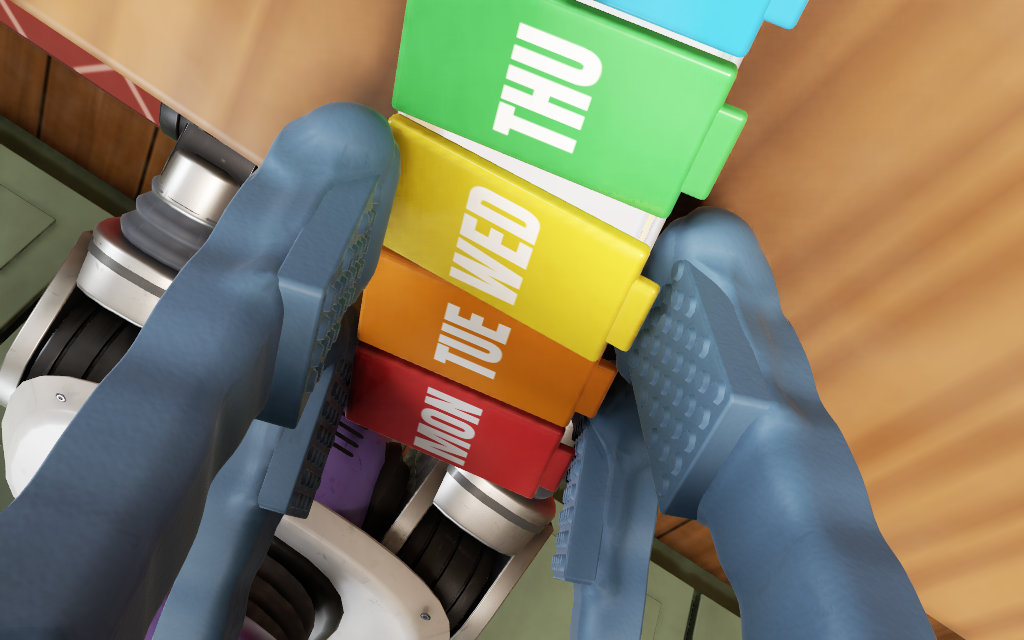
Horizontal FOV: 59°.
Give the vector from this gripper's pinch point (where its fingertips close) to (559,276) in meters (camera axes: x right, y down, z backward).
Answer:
(0.006, 0.005, 0.005)

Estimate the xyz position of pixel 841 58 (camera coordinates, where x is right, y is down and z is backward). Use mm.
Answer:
(47, -37, -127)

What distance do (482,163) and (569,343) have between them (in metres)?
0.031

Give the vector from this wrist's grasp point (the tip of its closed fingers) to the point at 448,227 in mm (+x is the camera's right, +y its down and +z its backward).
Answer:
(-10, -3, 0)

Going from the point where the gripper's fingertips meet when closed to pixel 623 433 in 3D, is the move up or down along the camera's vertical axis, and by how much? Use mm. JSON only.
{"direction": "down", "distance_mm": 31}

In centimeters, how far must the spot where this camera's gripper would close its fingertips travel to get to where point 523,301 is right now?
0.9

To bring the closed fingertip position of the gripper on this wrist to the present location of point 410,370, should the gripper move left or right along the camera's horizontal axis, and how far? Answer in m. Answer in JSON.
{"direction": "left", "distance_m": 0.019}

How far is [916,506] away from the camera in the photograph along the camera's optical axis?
0.183 metres

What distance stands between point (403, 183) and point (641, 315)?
0.040m

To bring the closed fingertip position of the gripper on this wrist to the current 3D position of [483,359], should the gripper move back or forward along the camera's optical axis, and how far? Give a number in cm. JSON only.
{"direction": "forward", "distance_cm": 2.1}

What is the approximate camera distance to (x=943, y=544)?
18.8 centimetres

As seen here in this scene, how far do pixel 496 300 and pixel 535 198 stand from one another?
22 mm

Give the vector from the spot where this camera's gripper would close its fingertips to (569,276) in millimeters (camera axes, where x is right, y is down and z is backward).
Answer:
(8, 5, 6)

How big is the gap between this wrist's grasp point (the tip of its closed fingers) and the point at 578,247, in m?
0.013

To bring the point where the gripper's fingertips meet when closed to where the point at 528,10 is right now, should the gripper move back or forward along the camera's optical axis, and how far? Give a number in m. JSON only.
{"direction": "back", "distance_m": 0.026}

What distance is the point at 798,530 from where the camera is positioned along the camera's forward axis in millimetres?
94

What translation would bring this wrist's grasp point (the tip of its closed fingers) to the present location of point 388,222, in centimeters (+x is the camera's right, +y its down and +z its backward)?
(-2.0, -0.4, -0.5)

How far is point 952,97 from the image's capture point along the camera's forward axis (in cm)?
12.5

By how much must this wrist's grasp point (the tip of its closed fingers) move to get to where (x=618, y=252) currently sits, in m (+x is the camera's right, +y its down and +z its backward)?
(0.014, 0.002, 0.013)

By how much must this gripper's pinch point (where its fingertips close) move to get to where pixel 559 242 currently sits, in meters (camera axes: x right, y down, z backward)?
(0.006, 0.000, 0.009)
